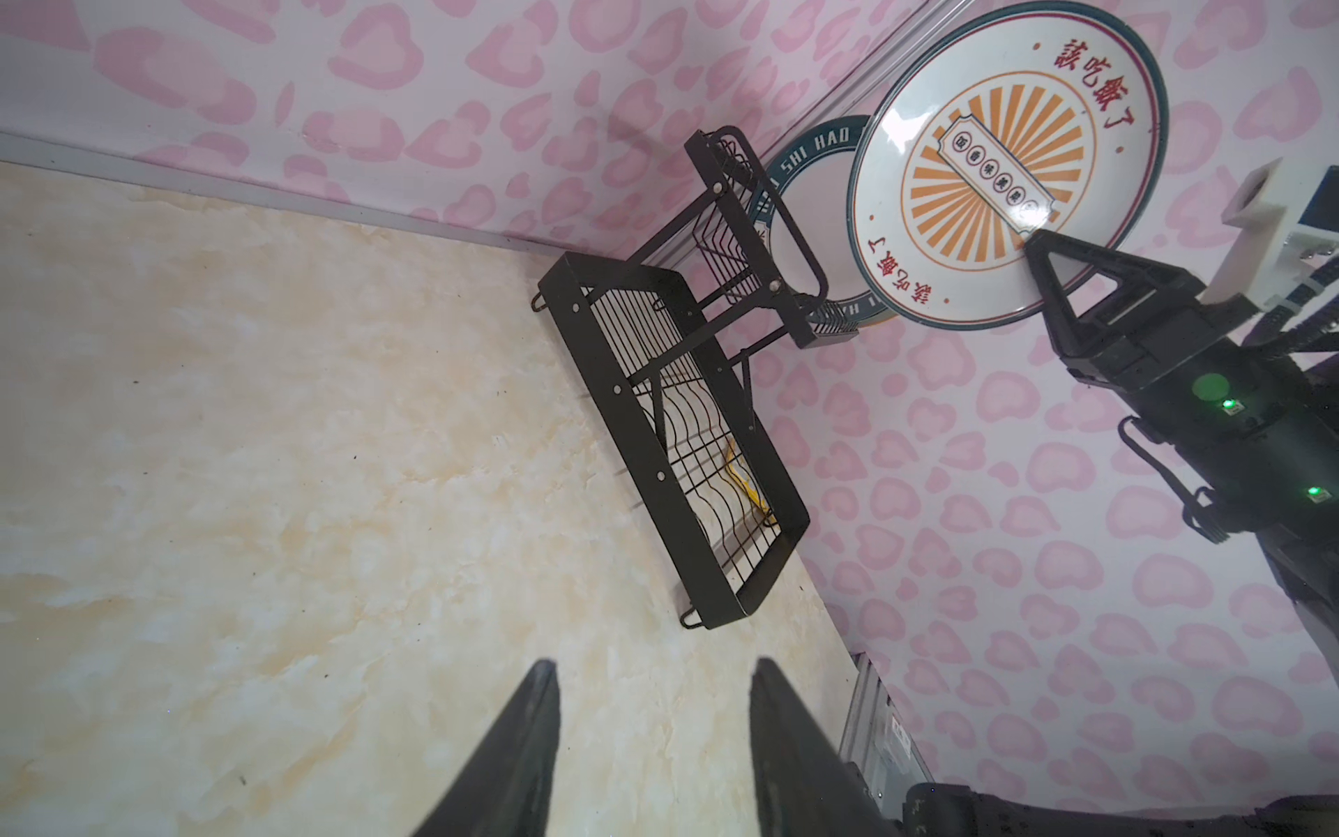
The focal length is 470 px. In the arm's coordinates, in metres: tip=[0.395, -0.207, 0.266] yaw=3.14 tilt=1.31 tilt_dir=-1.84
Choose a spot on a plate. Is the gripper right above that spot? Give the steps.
Plate: at (1015, 137)
Spot straight below the gripper: (270, 802)
Offset right in the image: about 0.173 m
Offset up in the image: about 0.298 m
Image right, in the arm's axes = (cos(yaw), sin(yaw)) = (cos(3.14), sin(3.14)) = (-1.000, 0.002)
Image up, in the arm's axes = (-sin(yaw), cos(yaw)) = (-0.002, -1.000)
Move = offset right * image right + offset up * image up = 0.173 * (-1.000, 0.002) + 0.298 * (-0.002, -1.000) = (-0.174, -0.298) m
Target = tip + move = (0.395, -0.207) + (-0.174, -0.298) = (0.221, -0.505) m
Length of the move = sqrt((-0.174)^2 + (-0.298)^2) = 0.345 m
Lined up (within 0.02 m)? 0.345 >= 0.02, so no
